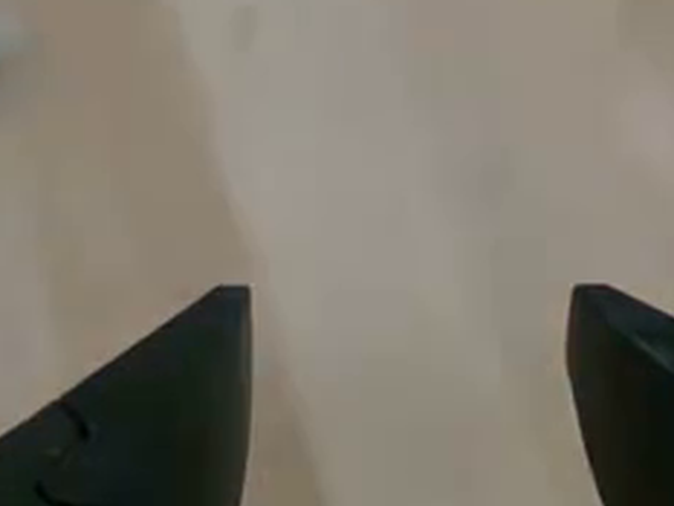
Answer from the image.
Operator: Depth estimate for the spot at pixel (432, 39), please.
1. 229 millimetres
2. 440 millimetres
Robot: 1.
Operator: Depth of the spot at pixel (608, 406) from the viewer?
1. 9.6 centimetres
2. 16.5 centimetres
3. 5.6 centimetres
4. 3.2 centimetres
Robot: 1.
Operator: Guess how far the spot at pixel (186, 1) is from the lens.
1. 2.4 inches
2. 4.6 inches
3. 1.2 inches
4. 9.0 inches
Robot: 4.
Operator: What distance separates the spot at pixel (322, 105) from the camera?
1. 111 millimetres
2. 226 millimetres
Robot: 2.
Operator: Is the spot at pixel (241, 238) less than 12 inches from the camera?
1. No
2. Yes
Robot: 2.
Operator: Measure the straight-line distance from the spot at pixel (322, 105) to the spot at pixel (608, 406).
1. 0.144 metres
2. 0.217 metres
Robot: 1.
